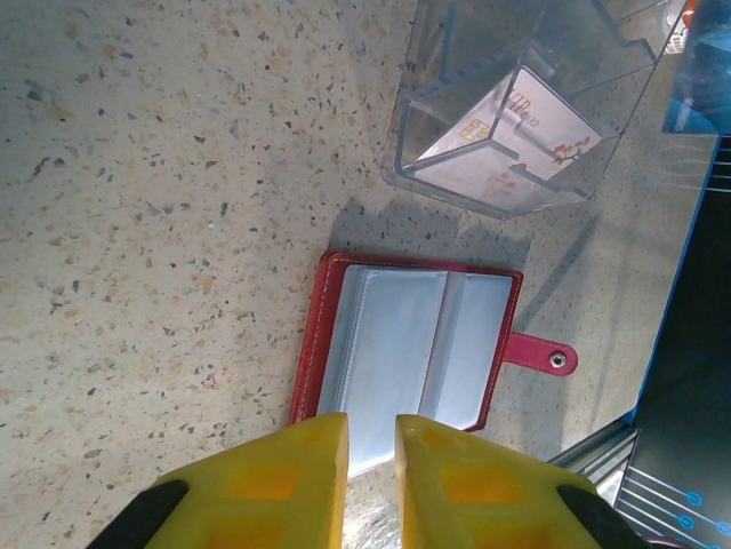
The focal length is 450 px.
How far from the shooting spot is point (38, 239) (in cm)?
10.9

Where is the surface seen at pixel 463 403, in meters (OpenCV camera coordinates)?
(0.056, 0.075, 0.256)

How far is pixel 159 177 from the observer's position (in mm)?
124

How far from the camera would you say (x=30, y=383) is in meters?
0.115

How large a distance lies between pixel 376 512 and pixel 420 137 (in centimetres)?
19.5

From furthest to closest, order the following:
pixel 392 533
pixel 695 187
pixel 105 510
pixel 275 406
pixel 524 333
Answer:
pixel 695 187, pixel 524 333, pixel 392 533, pixel 275 406, pixel 105 510

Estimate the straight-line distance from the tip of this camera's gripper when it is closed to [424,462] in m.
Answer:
0.026

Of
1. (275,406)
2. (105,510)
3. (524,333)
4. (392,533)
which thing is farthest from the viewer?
(524,333)

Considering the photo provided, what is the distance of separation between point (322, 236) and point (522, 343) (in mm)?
183

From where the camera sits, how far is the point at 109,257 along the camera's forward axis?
4.75 inches

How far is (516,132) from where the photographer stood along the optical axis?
0.180 meters

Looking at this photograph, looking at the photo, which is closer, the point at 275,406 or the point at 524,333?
the point at 275,406

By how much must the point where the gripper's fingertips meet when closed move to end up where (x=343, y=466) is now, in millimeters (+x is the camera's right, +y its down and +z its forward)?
(-5, 2, -9)

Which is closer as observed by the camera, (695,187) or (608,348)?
(608,348)

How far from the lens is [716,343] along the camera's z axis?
60.2cm

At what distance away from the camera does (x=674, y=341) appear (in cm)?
63.4

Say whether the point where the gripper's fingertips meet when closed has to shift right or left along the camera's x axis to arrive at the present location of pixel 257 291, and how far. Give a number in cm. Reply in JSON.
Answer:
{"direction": "left", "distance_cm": 3.9}

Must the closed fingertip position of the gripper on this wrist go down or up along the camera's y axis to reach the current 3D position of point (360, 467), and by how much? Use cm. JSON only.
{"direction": "down", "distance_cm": 5.4}

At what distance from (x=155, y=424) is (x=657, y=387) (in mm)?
721

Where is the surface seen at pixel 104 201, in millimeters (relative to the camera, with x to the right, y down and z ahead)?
(-69, -19, 117)

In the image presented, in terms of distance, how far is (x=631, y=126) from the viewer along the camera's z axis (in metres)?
0.356

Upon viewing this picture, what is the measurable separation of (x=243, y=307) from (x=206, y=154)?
0.052 meters

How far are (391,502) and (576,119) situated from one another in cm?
21.6

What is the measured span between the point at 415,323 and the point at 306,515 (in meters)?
0.152

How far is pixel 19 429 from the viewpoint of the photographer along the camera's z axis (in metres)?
0.116

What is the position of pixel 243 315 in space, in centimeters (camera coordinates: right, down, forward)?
(-4.2, 1.4, 15.4)

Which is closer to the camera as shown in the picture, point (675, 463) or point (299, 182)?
point (299, 182)
